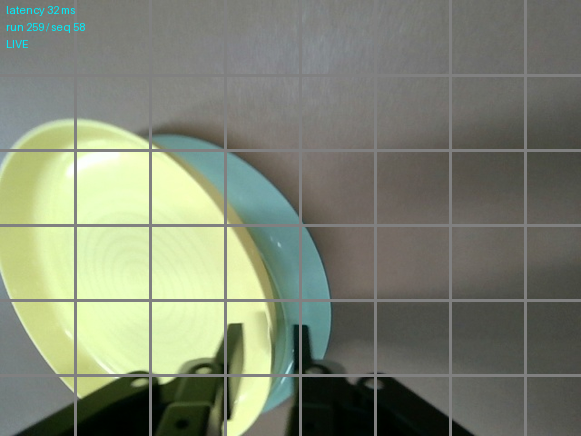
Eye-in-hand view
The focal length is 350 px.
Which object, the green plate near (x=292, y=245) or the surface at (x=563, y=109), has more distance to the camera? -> green plate near (x=292, y=245)
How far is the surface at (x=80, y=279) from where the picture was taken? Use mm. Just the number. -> 224
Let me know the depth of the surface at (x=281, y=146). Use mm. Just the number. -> 162
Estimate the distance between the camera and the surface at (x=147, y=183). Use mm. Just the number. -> 179
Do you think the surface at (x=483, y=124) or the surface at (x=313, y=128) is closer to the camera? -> surface at (x=483, y=124)
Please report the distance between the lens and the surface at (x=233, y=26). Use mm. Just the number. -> 153
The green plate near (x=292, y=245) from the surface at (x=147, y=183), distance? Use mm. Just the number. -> 81
